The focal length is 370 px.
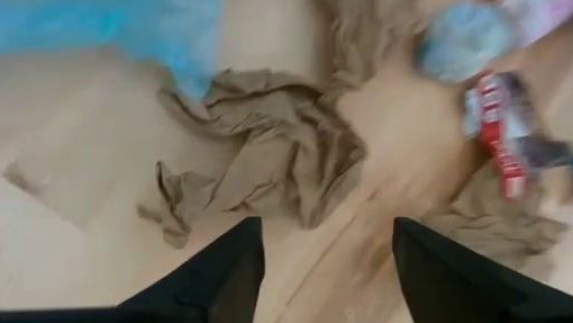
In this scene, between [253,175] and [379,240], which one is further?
[379,240]

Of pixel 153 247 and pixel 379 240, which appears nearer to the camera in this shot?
pixel 153 247

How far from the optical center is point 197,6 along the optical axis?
162 mm

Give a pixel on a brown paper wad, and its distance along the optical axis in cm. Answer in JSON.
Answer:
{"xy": [273, 149], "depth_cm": 16.1}

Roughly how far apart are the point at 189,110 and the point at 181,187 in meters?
0.038

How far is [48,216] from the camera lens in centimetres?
16.2

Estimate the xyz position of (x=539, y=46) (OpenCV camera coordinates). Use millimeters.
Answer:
(170, -77, 239)

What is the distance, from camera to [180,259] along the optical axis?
0.179 meters

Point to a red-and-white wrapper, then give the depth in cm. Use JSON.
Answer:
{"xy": [502, 127], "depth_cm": 21.5}

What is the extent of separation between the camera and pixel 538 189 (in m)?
0.222

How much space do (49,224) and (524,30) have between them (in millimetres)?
273

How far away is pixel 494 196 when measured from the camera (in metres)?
0.210

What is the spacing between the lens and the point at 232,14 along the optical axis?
0.182 meters

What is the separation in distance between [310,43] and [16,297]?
0.182m

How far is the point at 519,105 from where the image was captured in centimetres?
22.2

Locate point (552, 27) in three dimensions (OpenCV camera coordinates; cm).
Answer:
(16.1, -8.1, 21.5)

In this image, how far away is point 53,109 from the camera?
16.2 centimetres

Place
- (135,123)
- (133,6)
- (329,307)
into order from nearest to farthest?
(133,6) → (135,123) → (329,307)

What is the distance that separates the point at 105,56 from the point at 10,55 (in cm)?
3.6
